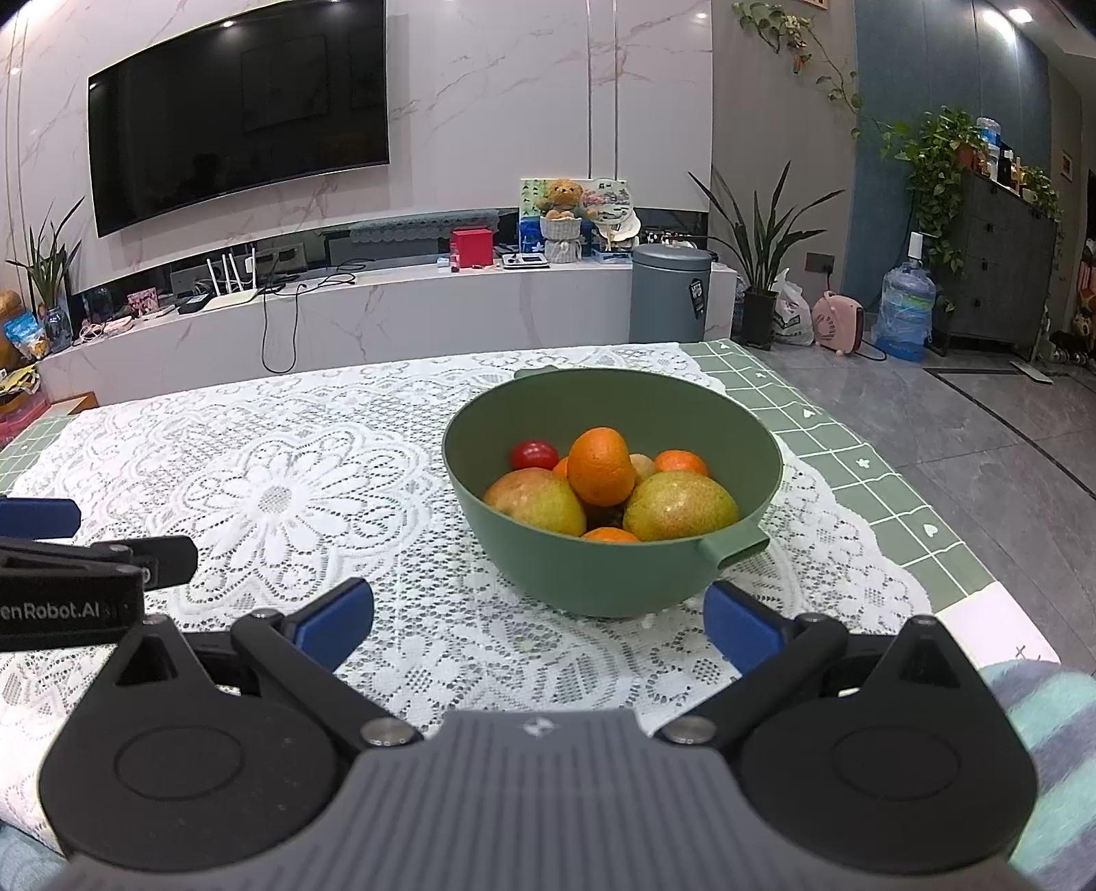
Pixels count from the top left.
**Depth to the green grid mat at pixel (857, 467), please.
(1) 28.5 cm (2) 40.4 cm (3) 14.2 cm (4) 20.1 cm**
(2)

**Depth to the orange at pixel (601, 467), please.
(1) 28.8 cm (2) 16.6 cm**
(1)

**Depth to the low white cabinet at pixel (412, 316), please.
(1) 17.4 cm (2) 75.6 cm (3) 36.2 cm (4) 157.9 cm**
(4)

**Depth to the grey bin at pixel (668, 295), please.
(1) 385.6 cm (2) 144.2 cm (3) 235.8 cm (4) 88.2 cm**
(2)

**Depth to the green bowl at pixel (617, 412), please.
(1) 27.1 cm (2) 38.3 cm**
(2)

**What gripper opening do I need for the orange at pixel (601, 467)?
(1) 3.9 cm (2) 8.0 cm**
(1)

